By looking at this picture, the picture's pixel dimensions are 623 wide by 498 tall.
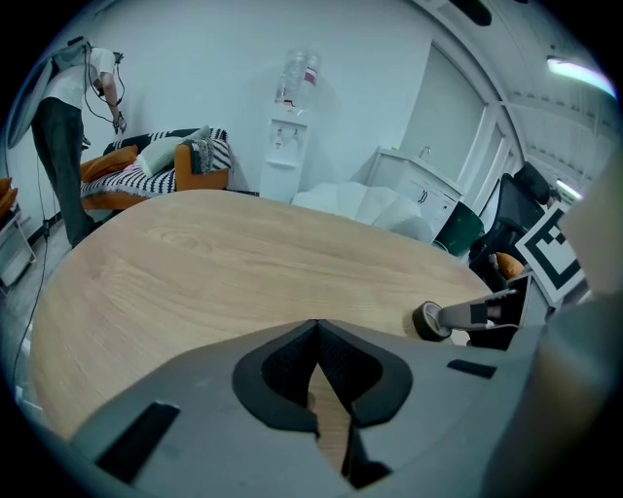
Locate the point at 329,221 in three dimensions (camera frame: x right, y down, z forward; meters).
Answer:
(0.032, -0.062, 0.315)

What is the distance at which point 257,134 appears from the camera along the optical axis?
1004 millimetres

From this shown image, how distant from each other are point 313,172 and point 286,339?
1455 mm

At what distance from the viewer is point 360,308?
0.516 ft

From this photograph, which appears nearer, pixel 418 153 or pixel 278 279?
pixel 278 279

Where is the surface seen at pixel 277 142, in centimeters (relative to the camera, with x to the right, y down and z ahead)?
(-25.0, -73.1, 85.5)

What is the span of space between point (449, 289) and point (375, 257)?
17.6cm

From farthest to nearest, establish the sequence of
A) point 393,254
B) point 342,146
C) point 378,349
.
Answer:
point 342,146, point 393,254, point 378,349

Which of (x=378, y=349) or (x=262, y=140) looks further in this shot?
(x=262, y=140)

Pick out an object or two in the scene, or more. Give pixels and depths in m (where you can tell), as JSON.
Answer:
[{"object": "tape roll", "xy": [425, 323], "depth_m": 0.139}, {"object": "water dispenser", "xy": [288, 146]}, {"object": "standing person", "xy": [68, 116]}]

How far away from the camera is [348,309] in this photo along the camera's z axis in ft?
0.503

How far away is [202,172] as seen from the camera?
670 mm

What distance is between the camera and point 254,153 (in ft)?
3.602

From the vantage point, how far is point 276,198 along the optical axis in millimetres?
1090

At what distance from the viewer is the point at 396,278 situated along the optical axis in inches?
8.50

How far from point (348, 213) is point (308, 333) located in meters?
1.032

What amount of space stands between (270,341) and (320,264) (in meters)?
0.136

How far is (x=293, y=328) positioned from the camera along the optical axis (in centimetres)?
9.3
